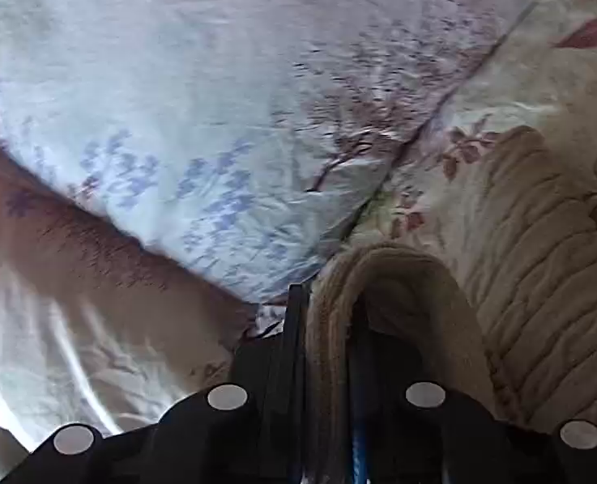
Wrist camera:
**How far does pixel (343, 88) lie from the point of view of this shot? Measure in cm.**
22.6

**please estimate depth for pixel (512, 157)
Measure in cm.**
15.8

**Depth estimate for pixel (156, 453), please. Measure in cm.**
7.0

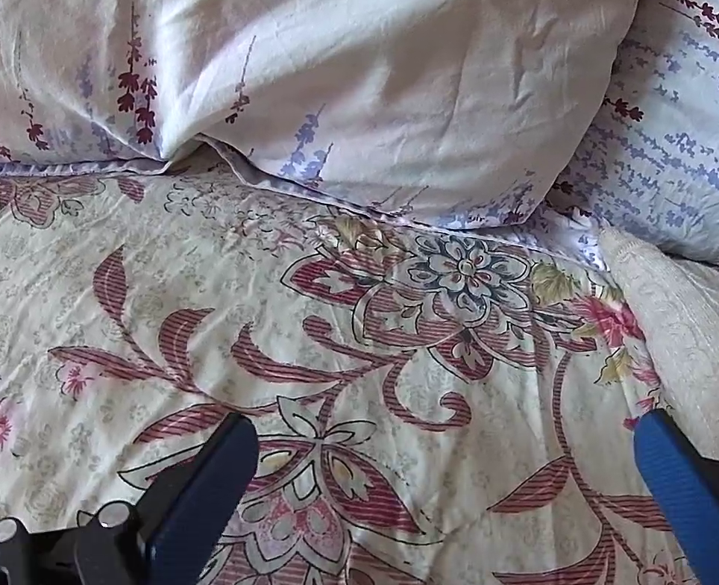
**How far does pixel (575, 465) lie from the point of view of this shot? Measure in cm.**
15.5

**please estimate depth for pixel (418, 181)
Measure in cm.**
20.9

**Depth estimate for pixel (492, 8), please. Measure in cm.**
15.6

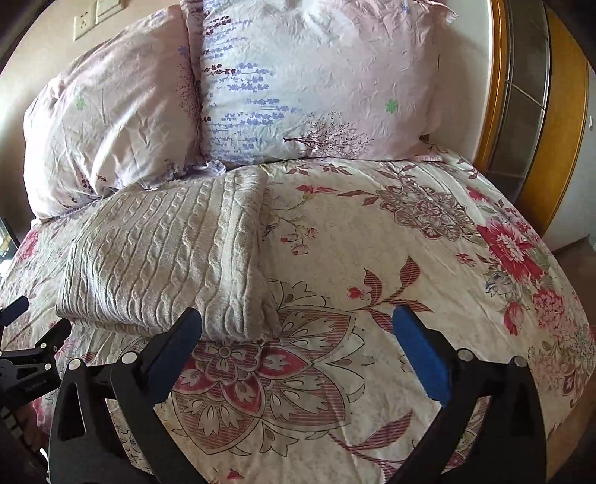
**How far does pixel (365, 413) lie from the point of view of this shot? Measure in cm.**
11.2

**please estimate depth for pixel (244, 425)
Measure in cm.**
11.2

**Depth estimate for pixel (167, 404), please. Measure in cm.**
11.4

